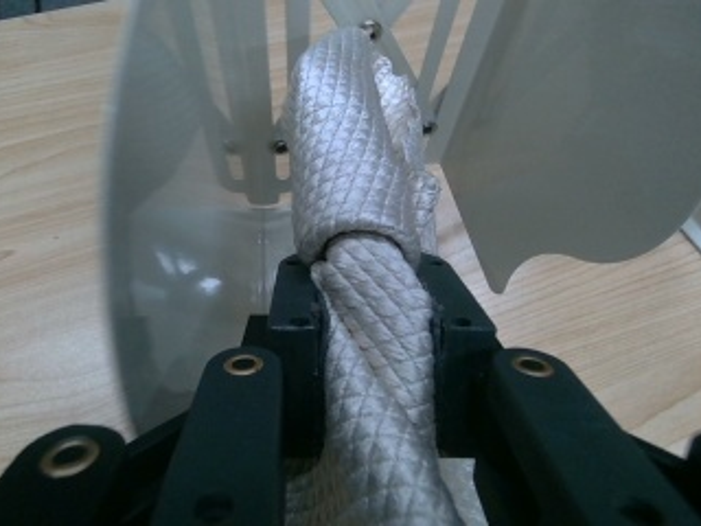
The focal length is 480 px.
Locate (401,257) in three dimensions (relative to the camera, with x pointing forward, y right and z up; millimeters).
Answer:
(94, 10, 1)

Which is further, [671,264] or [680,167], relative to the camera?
[671,264]

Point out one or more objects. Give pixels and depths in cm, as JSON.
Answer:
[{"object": "quilted diamond weave", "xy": [358, 165], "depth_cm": 10.0}]

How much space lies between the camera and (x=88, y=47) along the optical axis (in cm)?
28.5

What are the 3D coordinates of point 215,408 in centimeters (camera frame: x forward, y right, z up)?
(6.1, -1.8, -1.9)

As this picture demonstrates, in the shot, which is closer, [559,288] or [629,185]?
[629,185]

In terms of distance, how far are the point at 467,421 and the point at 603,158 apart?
100 mm

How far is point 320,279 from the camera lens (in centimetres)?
9.2

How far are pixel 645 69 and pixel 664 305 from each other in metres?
0.157

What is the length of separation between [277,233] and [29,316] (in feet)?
0.398

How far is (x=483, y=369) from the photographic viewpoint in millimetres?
79

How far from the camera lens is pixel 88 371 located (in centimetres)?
20.0

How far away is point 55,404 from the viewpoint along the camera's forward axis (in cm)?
19.2

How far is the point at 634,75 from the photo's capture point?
0.424 feet

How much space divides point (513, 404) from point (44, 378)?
0.672 feet

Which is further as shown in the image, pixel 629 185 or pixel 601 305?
pixel 601 305

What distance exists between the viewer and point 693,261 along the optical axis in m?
0.256

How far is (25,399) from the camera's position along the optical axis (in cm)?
19.2
